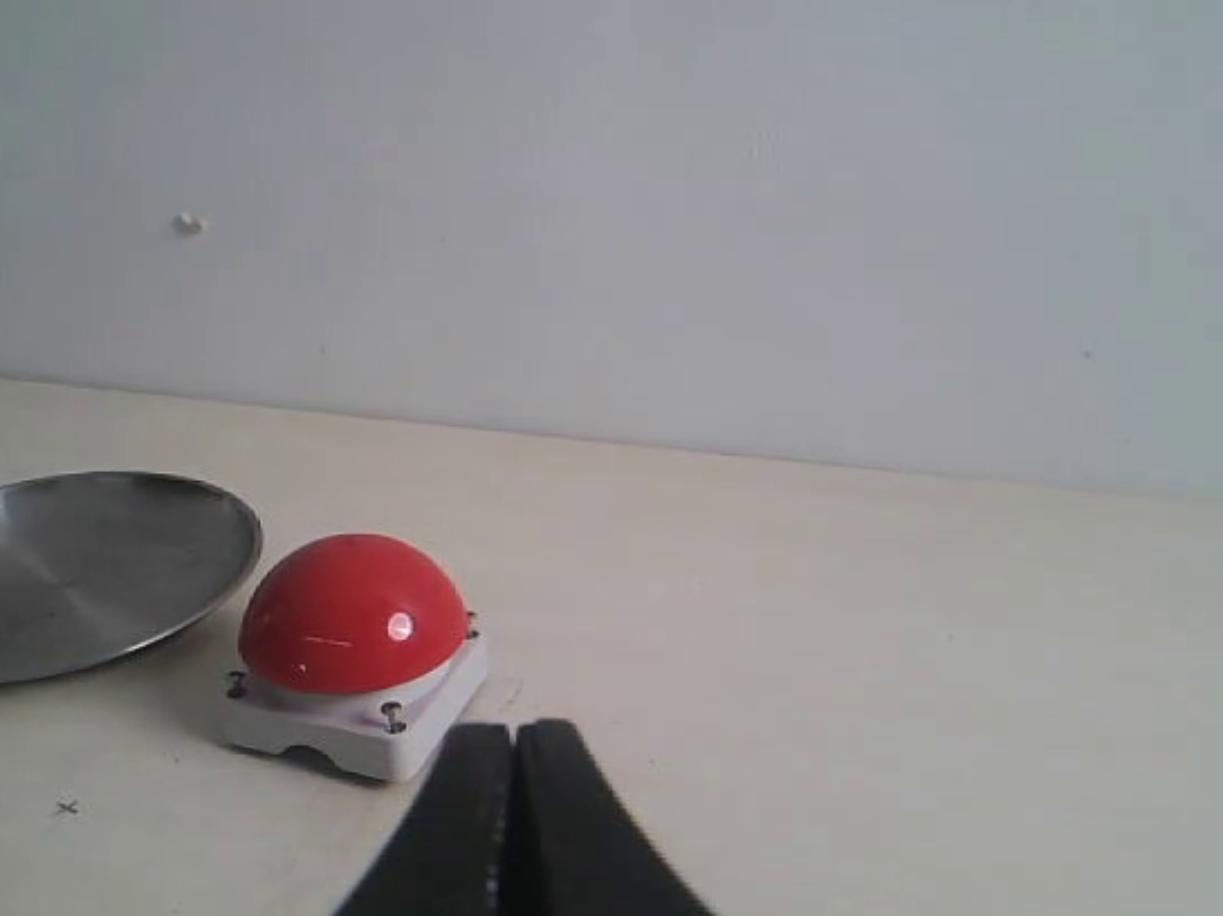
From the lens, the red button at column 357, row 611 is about 16.1 inches away.
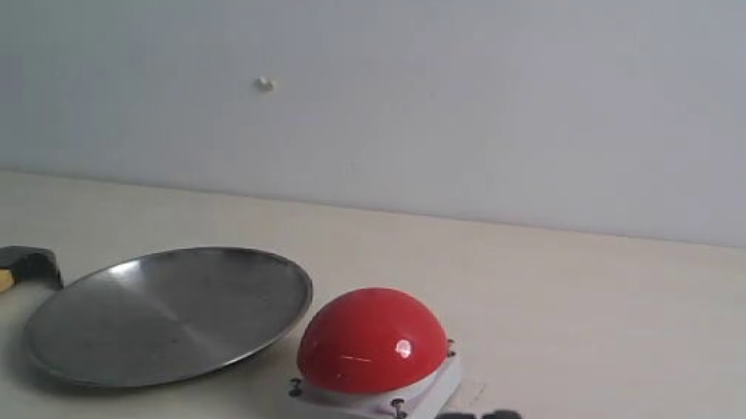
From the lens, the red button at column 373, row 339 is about 16.1 inches away.
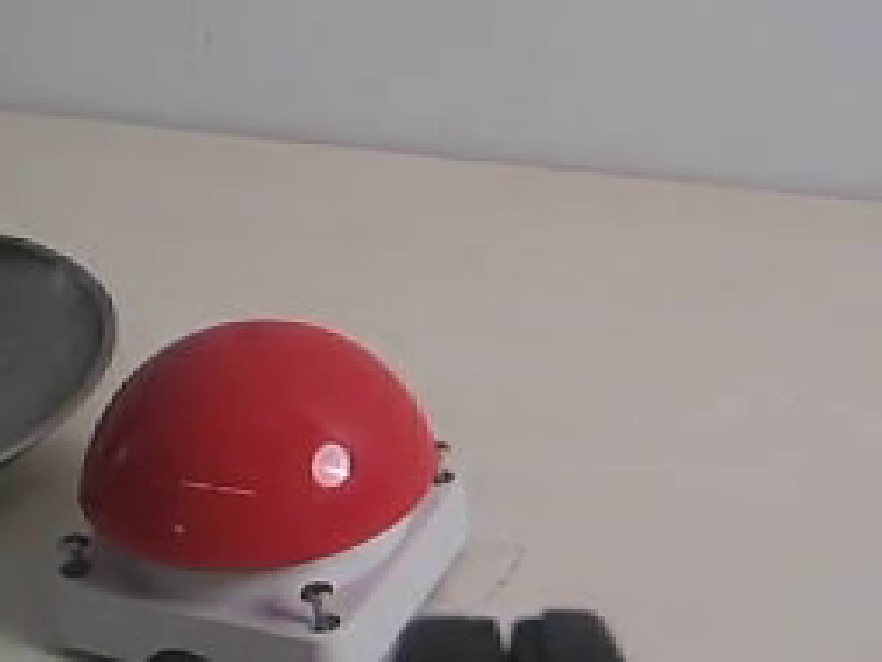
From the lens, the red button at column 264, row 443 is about 16.1 inches away.
